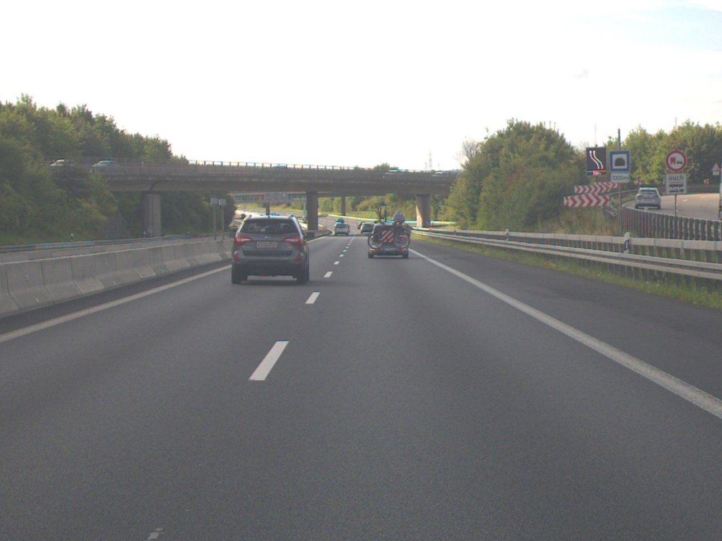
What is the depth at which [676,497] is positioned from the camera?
10562 mm

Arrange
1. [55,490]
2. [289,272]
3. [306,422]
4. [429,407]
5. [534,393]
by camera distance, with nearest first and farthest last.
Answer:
1. [55,490]
2. [306,422]
3. [429,407]
4. [534,393]
5. [289,272]

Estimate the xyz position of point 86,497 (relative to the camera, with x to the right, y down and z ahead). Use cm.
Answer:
(-153, 126, 1074)

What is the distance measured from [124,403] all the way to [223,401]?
833 mm

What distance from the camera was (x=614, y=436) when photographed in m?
13.7

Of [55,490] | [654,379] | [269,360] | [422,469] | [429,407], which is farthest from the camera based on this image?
[269,360]

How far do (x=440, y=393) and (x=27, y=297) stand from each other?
15486mm

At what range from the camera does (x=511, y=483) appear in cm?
1113

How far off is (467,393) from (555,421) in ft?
8.01

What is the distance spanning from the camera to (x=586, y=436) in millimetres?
13668

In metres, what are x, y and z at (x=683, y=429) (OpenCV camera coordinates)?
(2.37, 1.16, 14.03)

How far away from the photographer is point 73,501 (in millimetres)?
10595

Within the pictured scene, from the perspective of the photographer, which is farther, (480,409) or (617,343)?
(617,343)

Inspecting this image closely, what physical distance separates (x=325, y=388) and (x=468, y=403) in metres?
1.87

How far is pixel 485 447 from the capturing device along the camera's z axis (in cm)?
1301

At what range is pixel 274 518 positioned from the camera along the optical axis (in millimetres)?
9887

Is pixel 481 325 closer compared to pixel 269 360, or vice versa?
pixel 269 360

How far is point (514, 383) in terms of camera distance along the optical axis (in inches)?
711

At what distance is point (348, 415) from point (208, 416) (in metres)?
1.09

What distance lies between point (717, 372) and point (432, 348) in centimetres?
468

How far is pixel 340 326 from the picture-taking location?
27.9 m

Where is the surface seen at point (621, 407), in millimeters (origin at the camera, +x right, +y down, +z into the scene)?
(2154, 1124, 15836)

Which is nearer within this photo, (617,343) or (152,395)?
(152,395)
